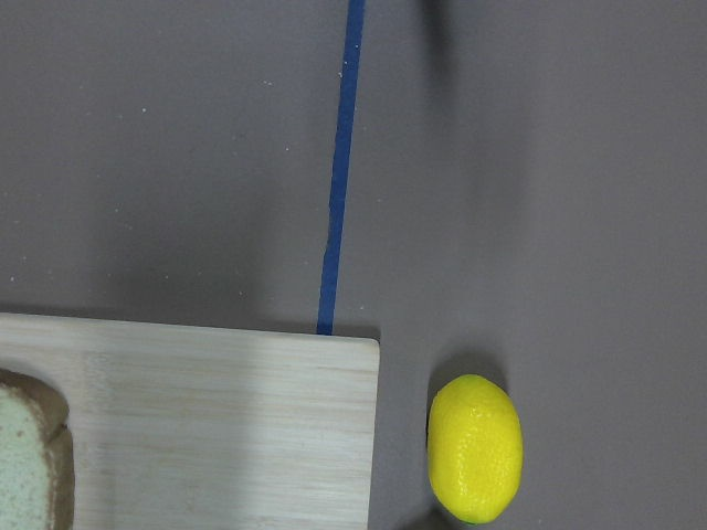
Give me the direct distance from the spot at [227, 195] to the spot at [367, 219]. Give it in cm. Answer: 8.9 cm
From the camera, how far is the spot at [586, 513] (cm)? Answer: 33.5 cm
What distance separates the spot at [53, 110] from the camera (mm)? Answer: 316 mm
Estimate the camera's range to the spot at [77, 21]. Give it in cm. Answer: 31.2 cm
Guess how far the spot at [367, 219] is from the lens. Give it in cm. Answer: 32.2 cm
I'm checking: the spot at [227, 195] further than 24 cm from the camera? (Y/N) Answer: Y
